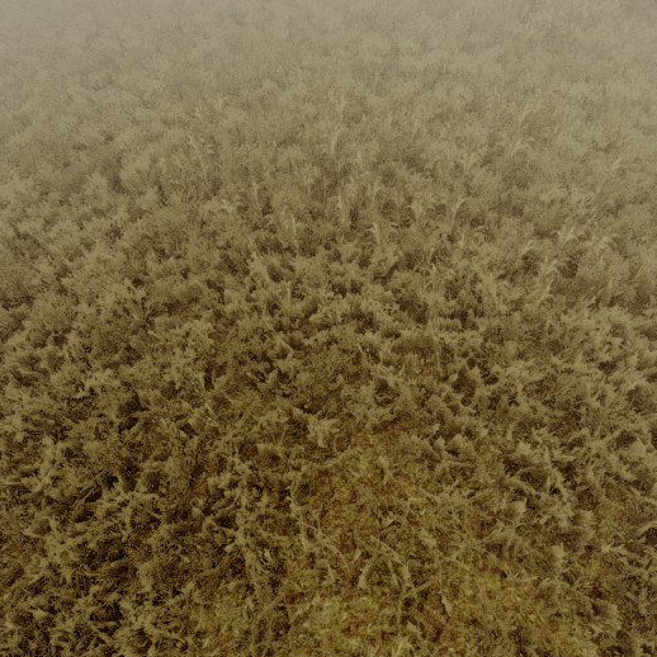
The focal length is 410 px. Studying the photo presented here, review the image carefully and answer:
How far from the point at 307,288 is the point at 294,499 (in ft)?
8.82

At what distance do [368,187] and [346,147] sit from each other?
157 cm

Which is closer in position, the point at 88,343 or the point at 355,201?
the point at 88,343

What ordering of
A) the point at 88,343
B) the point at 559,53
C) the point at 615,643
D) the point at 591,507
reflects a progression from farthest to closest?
the point at 559,53 → the point at 88,343 → the point at 591,507 → the point at 615,643

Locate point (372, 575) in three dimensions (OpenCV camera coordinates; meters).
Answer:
(0.40, 2.27, 3.77)

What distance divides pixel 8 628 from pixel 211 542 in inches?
73.5

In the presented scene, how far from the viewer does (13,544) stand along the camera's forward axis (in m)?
4.32

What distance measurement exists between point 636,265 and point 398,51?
301 inches

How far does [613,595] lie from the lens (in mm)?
3624

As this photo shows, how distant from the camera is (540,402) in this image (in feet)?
14.7

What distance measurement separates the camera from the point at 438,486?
14.0 ft

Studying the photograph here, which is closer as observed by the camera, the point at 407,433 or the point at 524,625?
the point at 524,625

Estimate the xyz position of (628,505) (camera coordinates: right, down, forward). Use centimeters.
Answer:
(290, 171, 401)

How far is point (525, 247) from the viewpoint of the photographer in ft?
17.5

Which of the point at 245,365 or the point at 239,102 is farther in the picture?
the point at 239,102

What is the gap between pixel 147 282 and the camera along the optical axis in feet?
20.2

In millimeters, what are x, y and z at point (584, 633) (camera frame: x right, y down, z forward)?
(2108, 2520, 3419)

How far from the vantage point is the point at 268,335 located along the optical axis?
18.2 feet

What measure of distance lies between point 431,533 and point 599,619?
1.42 m

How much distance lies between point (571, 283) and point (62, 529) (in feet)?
21.7

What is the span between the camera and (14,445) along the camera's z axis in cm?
486

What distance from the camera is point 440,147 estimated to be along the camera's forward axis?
6.66 meters

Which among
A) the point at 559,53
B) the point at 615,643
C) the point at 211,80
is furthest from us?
the point at 211,80
